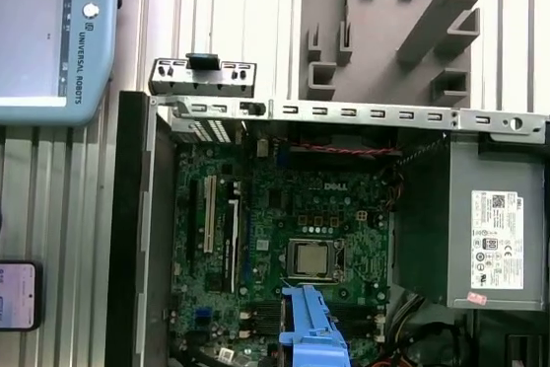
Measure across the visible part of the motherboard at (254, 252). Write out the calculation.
Actual size ≈ 24.5 cm
Edge pixels: (174, 249), (390, 258)
Apparent size = √((390 - 174)² + (258 - 249)²) = 216 px
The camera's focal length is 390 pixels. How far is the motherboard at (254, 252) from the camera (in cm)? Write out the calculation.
Distance = focal length · actual size / apparent size = 390 · 24.5 / 216 = 44.2 cm
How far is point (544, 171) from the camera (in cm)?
31.0
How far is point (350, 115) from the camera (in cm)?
29.3
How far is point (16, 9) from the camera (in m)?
0.43
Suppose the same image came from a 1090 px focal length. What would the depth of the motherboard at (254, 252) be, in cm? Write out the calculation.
Distance = focal length · actual size / apparent size = 1090 · 24.5 / 216 = 123.6 cm
